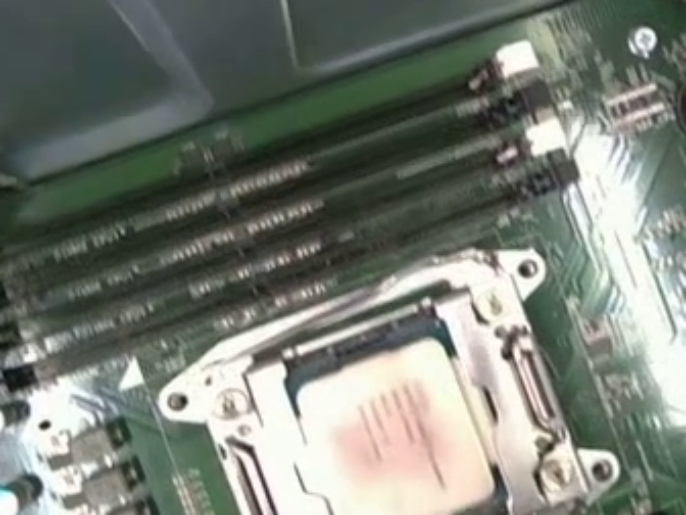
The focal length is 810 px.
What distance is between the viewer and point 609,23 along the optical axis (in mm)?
212

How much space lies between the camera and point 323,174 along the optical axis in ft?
0.680

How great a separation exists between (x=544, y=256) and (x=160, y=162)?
101 mm

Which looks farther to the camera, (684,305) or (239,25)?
(684,305)

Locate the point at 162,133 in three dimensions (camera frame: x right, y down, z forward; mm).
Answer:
(-45, -31, 209)

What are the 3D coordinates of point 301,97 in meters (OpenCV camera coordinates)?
(-0.010, -0.041, 0.210)

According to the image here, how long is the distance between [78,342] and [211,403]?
3.6 centimetres

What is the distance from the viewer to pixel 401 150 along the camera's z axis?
0.207m

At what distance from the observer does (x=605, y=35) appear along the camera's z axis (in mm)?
212

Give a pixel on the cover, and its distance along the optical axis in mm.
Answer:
(523,393), 201 mm

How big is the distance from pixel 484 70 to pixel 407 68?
0.020m

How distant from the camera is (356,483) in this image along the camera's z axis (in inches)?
7.79

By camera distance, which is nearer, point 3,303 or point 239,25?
point 239,25

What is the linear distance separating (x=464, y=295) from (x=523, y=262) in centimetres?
1.9

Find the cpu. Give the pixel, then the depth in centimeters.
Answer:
(390,442), 19.8 centimeters

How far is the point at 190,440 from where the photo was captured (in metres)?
0.205

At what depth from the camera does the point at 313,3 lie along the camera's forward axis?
160 mm

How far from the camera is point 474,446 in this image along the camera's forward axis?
0.650 feet
